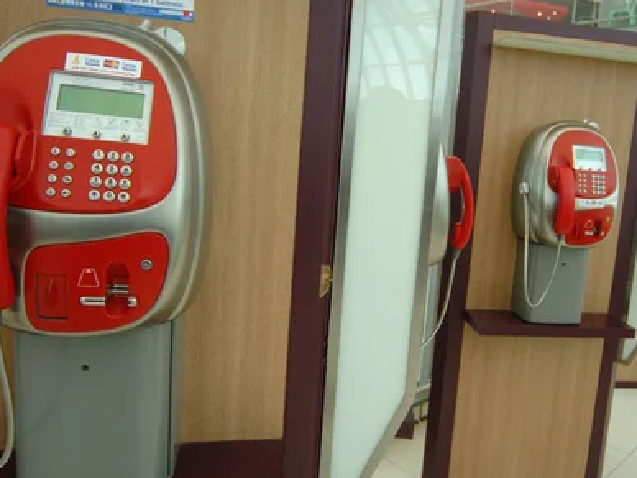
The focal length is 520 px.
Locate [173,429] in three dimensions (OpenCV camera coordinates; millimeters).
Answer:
(-265, 351, 1023)

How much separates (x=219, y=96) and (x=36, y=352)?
0.56m

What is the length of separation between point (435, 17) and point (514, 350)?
1631 millimetres

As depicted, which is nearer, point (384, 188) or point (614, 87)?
point (384, 188)

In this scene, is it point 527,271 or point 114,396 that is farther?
point 527,271

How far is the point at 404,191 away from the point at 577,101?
1.29 metres

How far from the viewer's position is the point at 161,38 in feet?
2.88

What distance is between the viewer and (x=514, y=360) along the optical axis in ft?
7.53

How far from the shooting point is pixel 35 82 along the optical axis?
0.81 metres

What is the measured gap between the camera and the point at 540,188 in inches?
76.0

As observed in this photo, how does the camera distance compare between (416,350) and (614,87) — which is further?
(614,87)

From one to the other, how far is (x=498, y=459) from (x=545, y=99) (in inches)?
63.8

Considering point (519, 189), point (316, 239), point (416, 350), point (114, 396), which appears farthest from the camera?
point (519, 189)

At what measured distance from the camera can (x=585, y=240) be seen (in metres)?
1.95

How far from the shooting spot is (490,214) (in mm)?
2160

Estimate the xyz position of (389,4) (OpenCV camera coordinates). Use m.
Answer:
(0.16, -0.53, 1.15)

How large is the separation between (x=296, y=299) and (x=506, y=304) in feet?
4.58

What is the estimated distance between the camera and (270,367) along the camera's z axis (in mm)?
1198

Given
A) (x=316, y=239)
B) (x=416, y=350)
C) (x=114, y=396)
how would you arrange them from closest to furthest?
(x=114, y=396) < (x=316, y=239) < (x=416, y=350)

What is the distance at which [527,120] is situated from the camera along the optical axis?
2.10 meters

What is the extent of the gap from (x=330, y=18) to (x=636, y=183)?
181 centimetres

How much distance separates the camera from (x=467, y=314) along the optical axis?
2.17m

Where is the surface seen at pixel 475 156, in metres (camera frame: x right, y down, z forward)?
(0.65, -0.34, 2.08)
